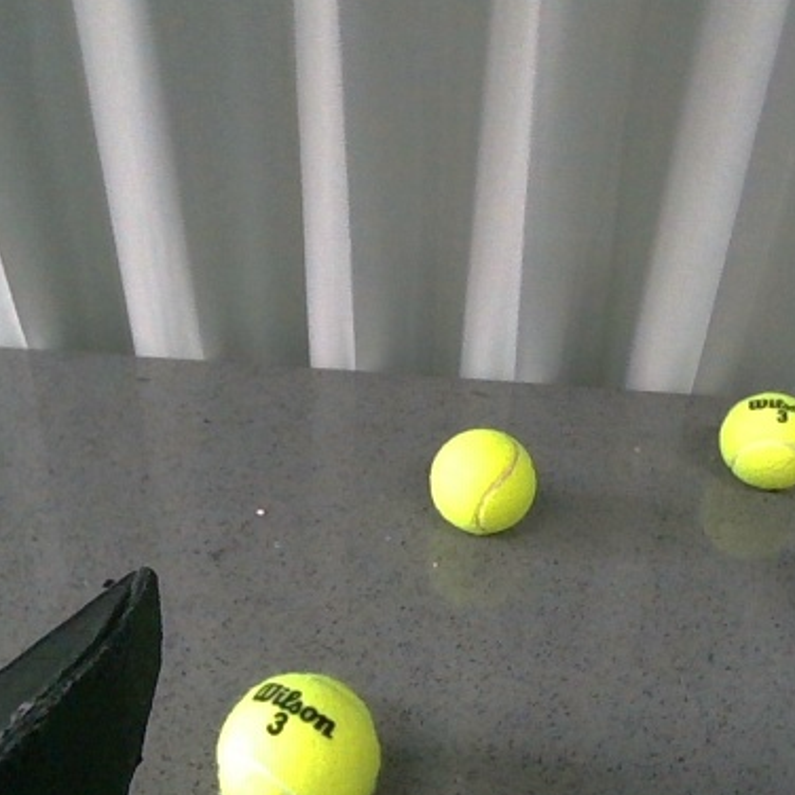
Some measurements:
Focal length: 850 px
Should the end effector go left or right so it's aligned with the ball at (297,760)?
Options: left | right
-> left
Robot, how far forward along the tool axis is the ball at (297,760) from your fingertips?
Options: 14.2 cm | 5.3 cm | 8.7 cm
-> 14.2 cm
